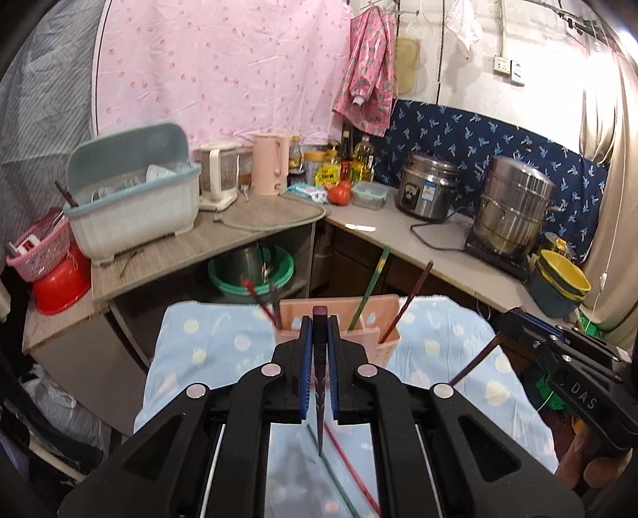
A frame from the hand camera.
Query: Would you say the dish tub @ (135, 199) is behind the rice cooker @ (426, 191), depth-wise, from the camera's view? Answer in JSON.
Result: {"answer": false}
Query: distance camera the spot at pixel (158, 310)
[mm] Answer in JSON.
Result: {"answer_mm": 793}
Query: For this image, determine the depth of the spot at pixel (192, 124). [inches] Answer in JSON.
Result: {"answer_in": 26.7}
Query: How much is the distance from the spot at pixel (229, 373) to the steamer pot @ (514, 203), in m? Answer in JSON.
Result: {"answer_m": 0.888}
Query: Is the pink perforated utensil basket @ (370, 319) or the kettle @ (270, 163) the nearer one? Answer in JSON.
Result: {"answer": "pink perforated utensil basket"}
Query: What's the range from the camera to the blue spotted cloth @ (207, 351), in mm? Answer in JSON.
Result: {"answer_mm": 385}
